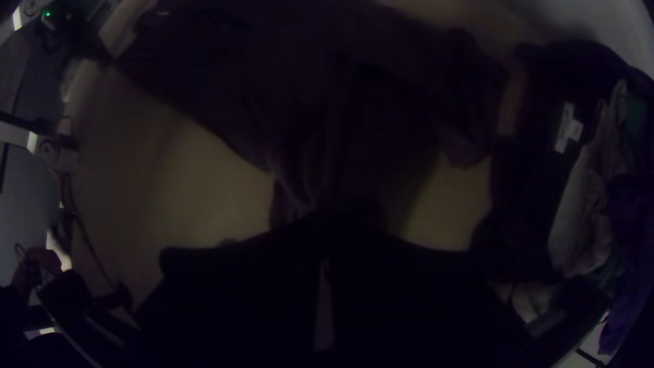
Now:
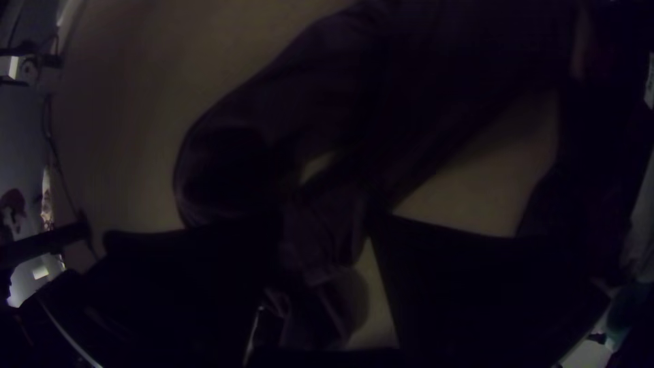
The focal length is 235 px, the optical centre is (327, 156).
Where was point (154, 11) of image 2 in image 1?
[181, 128]
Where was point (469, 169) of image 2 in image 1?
[418, 231]
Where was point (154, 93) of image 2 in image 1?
[198, 199]
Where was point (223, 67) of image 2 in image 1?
[252, 185]
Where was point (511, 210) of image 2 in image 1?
[457, 249]
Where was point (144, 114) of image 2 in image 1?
[191, 214]
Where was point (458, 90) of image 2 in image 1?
[400, 191]
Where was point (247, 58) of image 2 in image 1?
[268, 179]
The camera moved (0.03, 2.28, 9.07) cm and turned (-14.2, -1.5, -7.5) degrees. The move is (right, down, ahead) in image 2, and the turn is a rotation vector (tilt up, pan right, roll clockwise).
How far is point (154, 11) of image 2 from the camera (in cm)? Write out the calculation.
Match in image 1: (181, 128)
Lens distortion: too large to triangulate
Depth by eye ≈ 14.7 cm
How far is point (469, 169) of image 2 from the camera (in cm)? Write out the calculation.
Match in image 1: (418, 231)
Lens distortion: too large to triangulate
Depth by eye ≈ 12.3 cm
